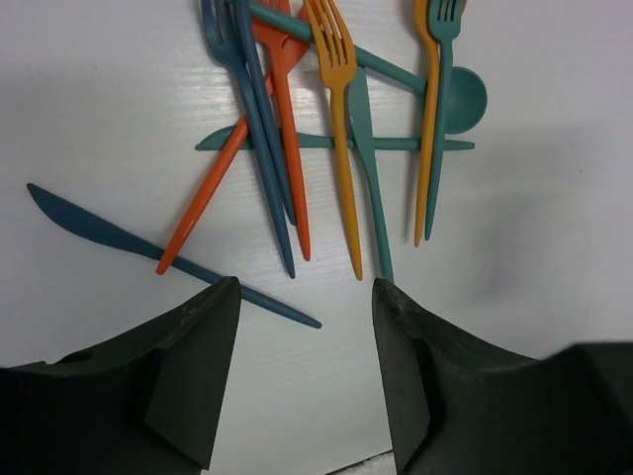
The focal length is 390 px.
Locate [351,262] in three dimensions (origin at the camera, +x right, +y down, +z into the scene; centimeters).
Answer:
(2.3, 1.4, 27.0)

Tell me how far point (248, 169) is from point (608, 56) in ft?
0.965

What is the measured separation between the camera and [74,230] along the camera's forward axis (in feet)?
0.656

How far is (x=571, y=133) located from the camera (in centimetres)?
30.7

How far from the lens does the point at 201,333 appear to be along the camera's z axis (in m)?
0.104

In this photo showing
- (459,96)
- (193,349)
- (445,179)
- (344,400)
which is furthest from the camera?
(344,400)

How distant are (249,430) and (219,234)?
0.501 ft

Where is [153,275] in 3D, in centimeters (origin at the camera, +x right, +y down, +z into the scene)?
(-9.6, 1.9, 22.3)

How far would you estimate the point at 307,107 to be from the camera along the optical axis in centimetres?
22.5

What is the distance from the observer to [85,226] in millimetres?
202

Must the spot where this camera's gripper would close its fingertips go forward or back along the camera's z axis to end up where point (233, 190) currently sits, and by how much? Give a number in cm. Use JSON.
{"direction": "forward", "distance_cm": 7.5}

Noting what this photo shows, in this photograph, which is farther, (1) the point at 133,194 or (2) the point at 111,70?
(1) the point at 133,194

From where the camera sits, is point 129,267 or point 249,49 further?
point 129,267

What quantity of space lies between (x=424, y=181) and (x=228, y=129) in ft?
0.429

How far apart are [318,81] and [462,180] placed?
5.10 inches

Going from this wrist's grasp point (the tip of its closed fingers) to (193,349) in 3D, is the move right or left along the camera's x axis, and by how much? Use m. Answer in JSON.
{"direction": "left", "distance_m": 0.026}

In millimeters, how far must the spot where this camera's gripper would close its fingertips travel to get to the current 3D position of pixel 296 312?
117

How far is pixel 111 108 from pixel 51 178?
46 millimetres

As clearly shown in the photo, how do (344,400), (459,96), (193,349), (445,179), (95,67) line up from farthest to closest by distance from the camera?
1. (344,400)
2. (445,179)
3. (459,96)
4. (95,67)
5. (193,349)

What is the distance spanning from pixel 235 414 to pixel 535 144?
30.2 centimetres

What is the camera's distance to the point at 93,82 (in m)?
0.185

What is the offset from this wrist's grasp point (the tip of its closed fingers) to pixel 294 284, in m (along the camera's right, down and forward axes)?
(-0.011, 0.011, 0.109)

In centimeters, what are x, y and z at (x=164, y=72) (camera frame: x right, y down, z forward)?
(-7.8, -8.6, 19.4)

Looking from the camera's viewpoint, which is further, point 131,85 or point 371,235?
point 371,235

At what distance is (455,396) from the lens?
60 millimetres

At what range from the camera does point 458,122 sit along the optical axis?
10.11 inches

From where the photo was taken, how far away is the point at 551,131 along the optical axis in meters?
0.299
